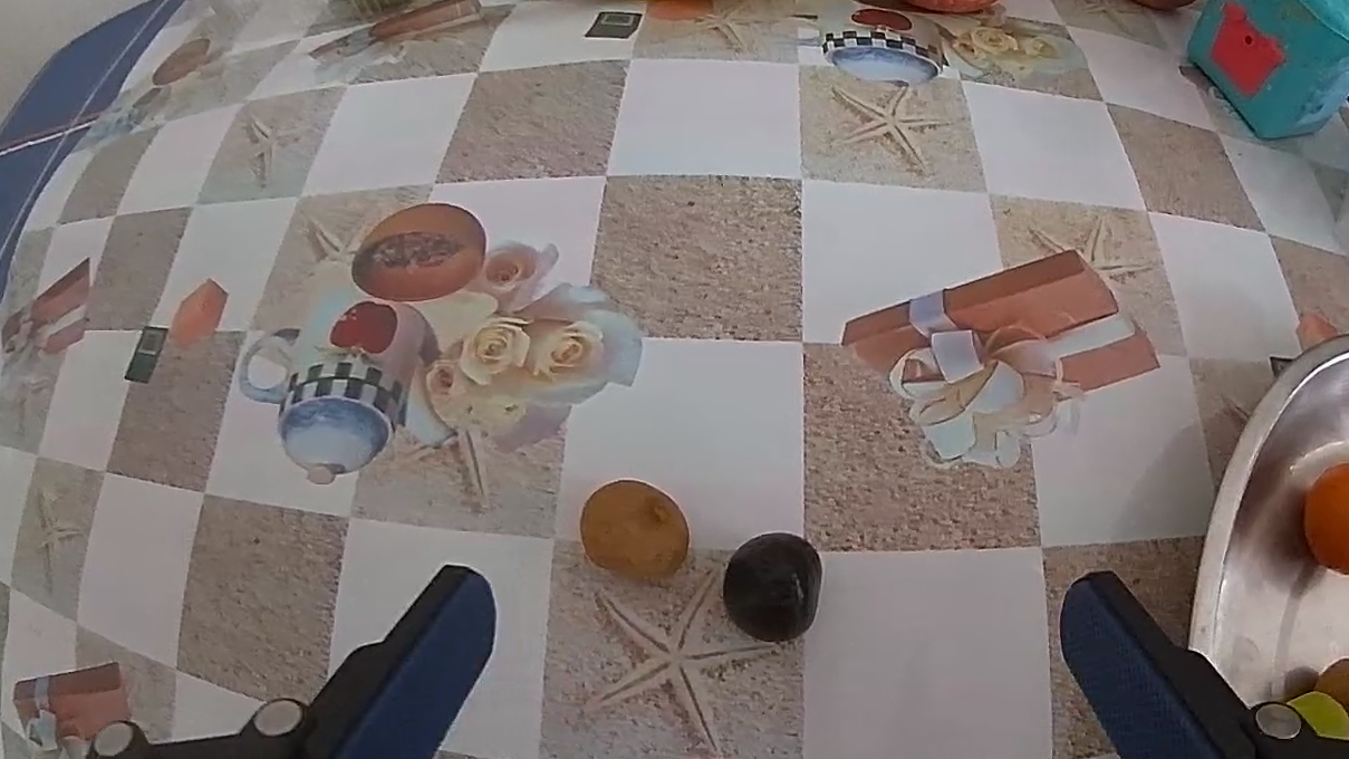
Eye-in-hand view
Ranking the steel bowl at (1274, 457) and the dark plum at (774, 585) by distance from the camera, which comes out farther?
The steel bowl.
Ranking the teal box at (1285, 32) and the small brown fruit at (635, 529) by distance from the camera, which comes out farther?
The teal box.
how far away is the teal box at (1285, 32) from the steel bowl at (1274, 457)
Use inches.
About 7.9 in.
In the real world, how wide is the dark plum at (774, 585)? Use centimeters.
About 2.3 cm.
